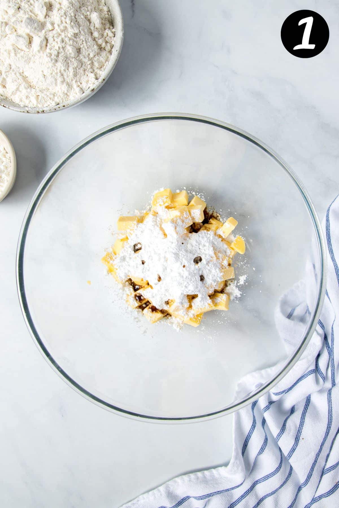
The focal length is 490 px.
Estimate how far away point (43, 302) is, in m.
0.412
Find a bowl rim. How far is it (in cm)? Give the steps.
Pixel: (26, 308)
Edges: (39, 186), (301, 354)
Size in pixels = √((301 - 39)² + (354 - 186)²) = 311 px
Physical size ≈ 25.5 cm
Distance from the camera = focal length × physical size / size in pixels = 490 × 25.5 / 311 = 40.2 cm
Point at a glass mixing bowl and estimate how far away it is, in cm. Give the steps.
Pixel: (108, 324)
Edges: (106, 408), (227, 126)
Size in pixels = √((227 - 106)² + (408 - 126)²) = 307 px
Physical size ≈ 26.5 cm
Distance from the camera = focal length × physical size / size in pixels = 490 × 26.5 / 307 = 42.3 cm
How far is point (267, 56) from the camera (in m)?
0.443
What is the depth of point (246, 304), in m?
0.429
